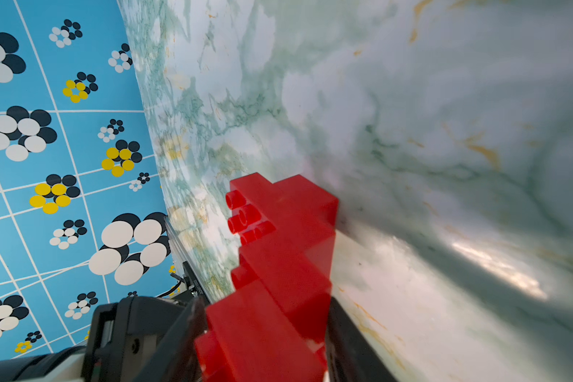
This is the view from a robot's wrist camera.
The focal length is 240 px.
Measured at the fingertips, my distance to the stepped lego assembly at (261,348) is 3.5 centimetres.
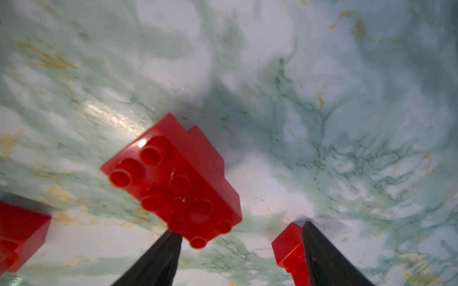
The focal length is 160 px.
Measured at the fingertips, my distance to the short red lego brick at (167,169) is 5.6 centimetres.
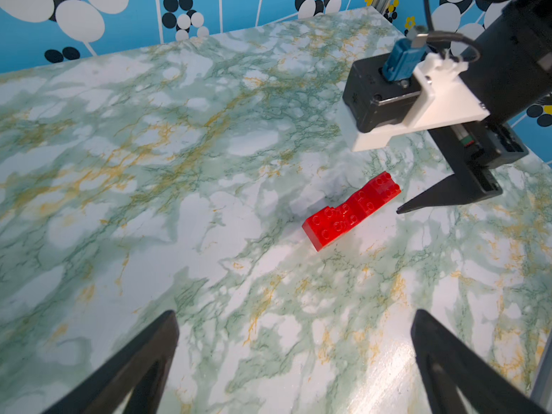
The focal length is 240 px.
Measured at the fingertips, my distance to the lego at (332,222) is 16.7 centimetres.
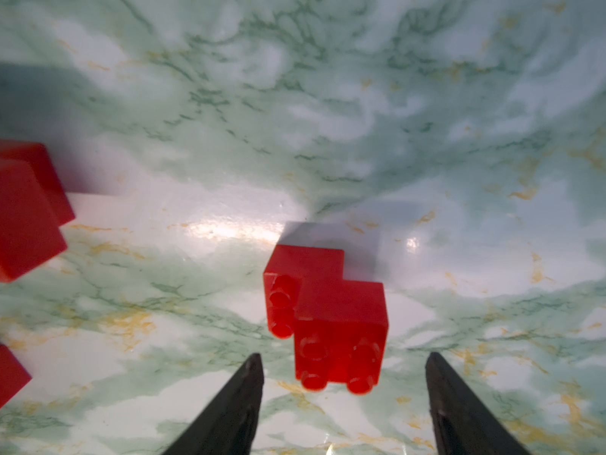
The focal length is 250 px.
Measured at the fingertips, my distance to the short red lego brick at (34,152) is 13.5 centimetres.
